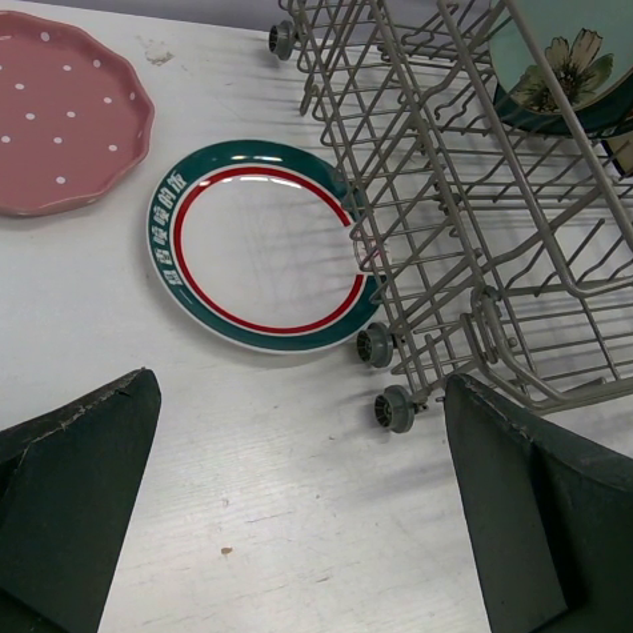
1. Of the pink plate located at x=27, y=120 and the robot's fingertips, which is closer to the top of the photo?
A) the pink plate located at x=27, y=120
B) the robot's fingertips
A)
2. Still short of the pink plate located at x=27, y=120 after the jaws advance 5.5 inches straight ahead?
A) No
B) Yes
B)
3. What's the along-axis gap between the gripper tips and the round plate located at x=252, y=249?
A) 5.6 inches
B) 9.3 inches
B)
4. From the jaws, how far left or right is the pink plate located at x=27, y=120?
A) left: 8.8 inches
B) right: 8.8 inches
A)
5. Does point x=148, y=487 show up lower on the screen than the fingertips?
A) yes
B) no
A)
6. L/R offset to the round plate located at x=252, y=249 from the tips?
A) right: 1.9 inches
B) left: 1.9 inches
B)
